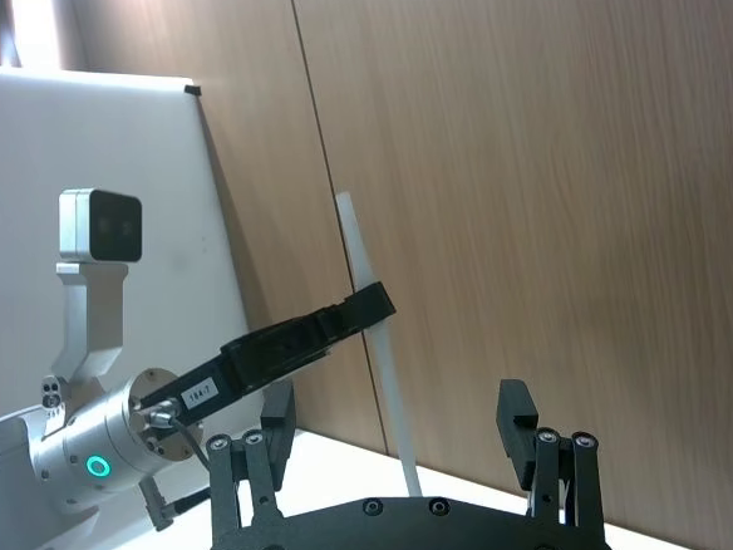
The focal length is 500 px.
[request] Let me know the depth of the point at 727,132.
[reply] ~35.1cm.
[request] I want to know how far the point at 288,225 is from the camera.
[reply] ~82.8cm.
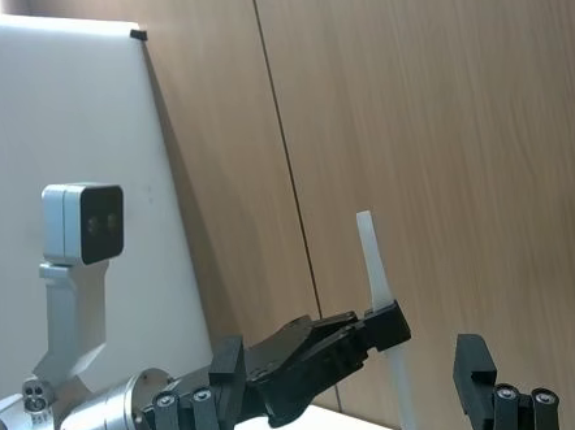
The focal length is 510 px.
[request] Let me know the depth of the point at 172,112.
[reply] ~96.6cm.
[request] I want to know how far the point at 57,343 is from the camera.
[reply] ~28.7cm.
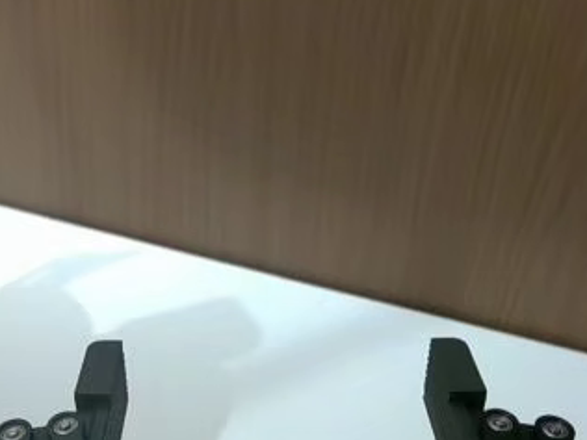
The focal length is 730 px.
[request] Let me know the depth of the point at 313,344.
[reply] ~41.9cm.
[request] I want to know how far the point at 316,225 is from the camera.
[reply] ~45.8cm.
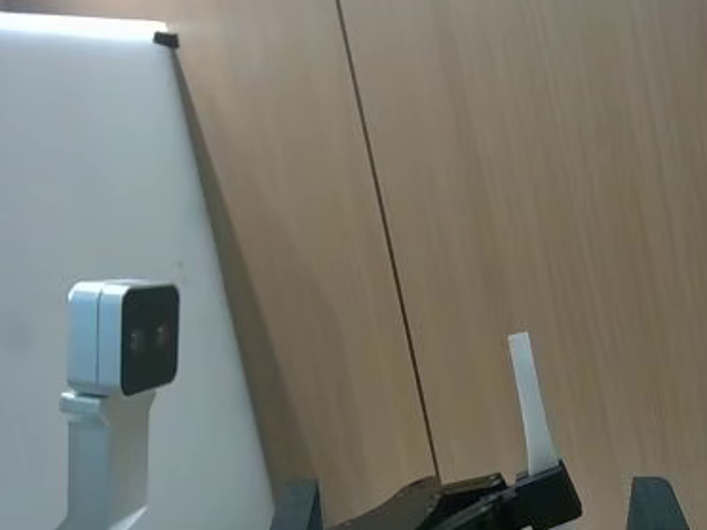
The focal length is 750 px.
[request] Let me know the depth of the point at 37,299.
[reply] ~89.1cm.
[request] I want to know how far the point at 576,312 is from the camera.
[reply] ~54.6cm.
